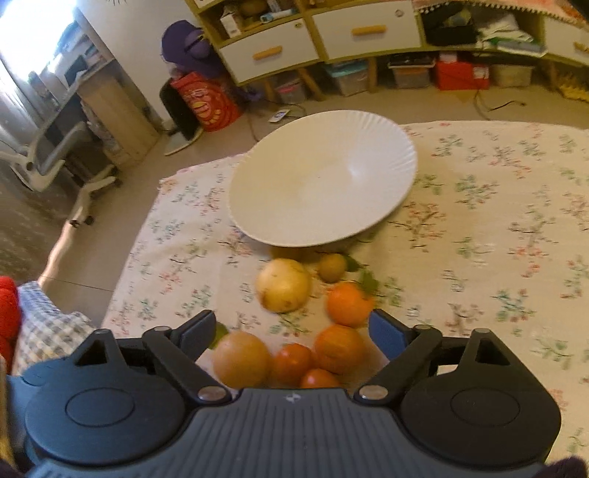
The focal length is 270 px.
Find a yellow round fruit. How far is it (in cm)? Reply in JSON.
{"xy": [283, 284], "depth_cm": 22.9}
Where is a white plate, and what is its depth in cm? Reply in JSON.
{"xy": [328, 175], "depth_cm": 31.9}
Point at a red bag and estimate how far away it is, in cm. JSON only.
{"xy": [213, 107], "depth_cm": 115.6}
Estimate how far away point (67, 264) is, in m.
1.304
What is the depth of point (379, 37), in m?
0.715
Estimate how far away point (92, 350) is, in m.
0.066
